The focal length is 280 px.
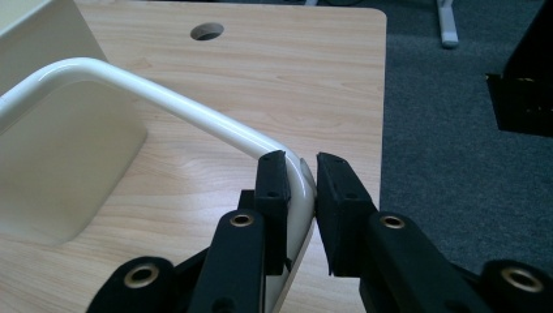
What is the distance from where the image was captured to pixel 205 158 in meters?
0.274

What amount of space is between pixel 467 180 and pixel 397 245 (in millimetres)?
1088

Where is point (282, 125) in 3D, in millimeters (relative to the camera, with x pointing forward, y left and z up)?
(291, -6, 31)

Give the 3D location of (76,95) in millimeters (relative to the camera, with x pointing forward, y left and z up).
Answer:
(207, 147, 44)

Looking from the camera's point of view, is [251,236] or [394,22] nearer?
[251,236]

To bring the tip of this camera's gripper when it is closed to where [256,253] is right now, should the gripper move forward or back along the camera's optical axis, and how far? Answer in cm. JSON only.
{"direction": "back", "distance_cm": 5.4}

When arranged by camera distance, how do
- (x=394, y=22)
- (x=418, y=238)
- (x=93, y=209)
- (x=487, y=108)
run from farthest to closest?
1. (x=394, y=22)
2. (x=487, y=108)
3. (x=93, y=209)
4. (x=418, y=238)

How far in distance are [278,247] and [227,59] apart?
336mm

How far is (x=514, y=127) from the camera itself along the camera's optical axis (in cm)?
105.7

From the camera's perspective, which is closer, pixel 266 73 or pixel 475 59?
pixel 266 73

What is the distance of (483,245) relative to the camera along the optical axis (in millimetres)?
829

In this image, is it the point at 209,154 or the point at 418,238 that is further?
the point at 209,154

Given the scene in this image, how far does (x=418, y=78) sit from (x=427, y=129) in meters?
0.303

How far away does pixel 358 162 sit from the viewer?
25.8cm

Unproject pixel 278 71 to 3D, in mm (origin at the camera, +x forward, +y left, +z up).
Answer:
(345, -3, 104)

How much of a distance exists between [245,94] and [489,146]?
1.068m

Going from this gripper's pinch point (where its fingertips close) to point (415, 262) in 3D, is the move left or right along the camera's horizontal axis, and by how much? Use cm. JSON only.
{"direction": "right", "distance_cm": 1.9}

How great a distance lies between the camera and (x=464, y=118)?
1.106 m

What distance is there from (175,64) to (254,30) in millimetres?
123

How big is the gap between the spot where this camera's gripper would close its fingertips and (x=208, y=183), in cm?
16.2

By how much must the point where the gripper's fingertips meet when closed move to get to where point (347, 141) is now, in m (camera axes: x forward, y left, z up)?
(0.160, -0.060, 0.021)

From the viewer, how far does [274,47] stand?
0.376 meters

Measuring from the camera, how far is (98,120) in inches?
9.06

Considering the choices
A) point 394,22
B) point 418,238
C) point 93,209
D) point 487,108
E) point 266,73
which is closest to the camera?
point 418,238

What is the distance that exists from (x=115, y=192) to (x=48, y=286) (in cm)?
8.4

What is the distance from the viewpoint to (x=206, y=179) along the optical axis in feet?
0.853

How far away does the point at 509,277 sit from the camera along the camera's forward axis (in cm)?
5.6
